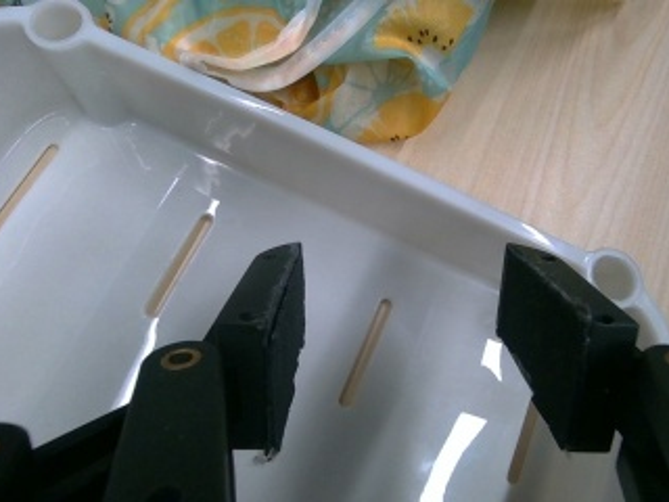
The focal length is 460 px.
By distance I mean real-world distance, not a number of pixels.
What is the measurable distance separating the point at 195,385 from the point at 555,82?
0.176 meters

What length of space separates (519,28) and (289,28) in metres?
0.103

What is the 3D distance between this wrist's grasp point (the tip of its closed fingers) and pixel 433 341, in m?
0.041

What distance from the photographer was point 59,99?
151 mm

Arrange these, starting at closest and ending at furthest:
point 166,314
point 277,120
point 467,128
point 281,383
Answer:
point 281,383
point 277,120
point 166,314
point 467,128

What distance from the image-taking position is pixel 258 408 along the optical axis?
74 millimetres

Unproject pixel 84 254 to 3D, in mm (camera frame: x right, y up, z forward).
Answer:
(-78, -1, 146)

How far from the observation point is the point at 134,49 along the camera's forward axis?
0.124 metres

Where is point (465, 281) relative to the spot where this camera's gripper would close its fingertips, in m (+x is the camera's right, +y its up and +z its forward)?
(0.027, -0.003, 0.036)

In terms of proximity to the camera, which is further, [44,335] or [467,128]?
[467,128]

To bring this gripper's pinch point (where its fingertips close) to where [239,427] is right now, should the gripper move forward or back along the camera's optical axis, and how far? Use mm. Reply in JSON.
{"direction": "back", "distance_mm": 38}

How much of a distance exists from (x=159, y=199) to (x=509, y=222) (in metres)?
0.109

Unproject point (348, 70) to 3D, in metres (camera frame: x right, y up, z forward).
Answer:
(0.004, 0.056, 0.141)

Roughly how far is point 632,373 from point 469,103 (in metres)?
0.127

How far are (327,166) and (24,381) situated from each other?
10.7 centimetres

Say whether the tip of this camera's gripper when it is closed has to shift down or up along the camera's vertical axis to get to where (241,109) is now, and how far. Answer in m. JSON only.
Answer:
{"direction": "up", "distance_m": 0.045}

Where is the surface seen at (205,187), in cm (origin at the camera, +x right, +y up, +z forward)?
(-4.2, 2.1, 15.4)

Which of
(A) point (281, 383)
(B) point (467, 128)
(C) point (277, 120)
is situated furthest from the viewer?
(B) point (467, 128)

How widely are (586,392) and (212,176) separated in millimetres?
127

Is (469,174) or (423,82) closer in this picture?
(423,82)

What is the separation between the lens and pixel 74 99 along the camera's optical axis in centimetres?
15.0

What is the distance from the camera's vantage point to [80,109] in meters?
0.155

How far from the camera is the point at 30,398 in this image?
0.135 metres

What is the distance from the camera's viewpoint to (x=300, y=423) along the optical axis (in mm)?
136

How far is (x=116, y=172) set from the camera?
0.154m

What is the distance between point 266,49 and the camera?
0.137 metres

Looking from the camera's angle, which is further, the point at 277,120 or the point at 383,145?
the point at 383,145
